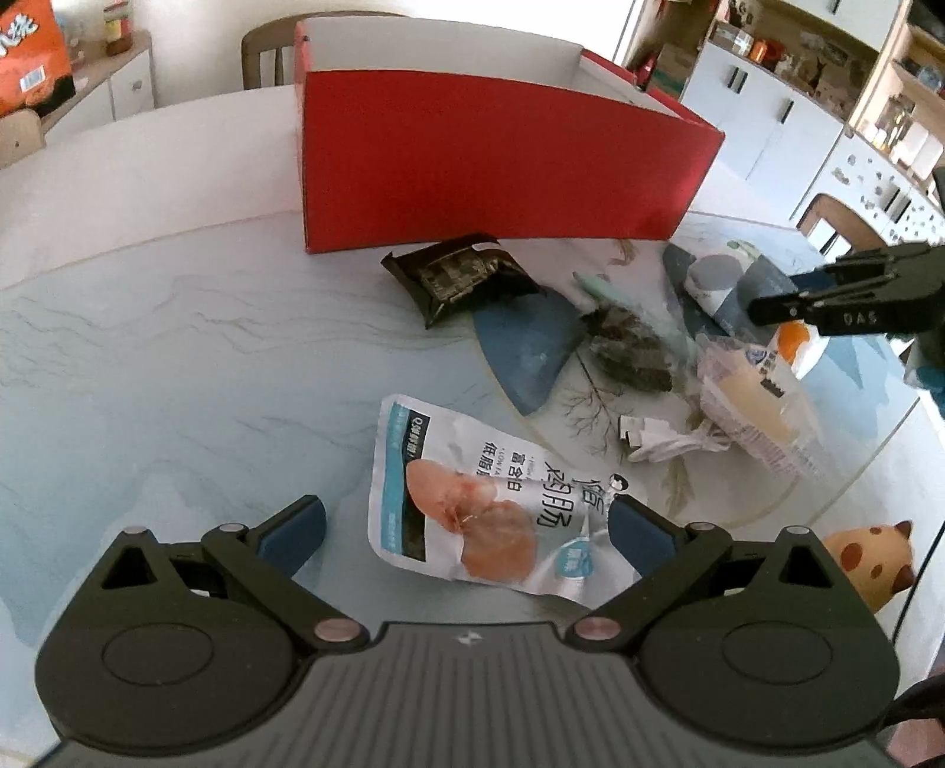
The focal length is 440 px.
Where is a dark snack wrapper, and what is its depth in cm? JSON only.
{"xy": [459, 273], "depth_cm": 21.3}
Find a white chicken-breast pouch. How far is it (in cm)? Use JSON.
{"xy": [478, 489], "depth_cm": 14.9}
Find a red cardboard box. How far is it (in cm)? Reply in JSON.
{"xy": [489, 159], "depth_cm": 22.7}
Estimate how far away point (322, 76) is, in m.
0.15
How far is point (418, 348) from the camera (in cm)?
20.6
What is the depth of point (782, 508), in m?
0.19
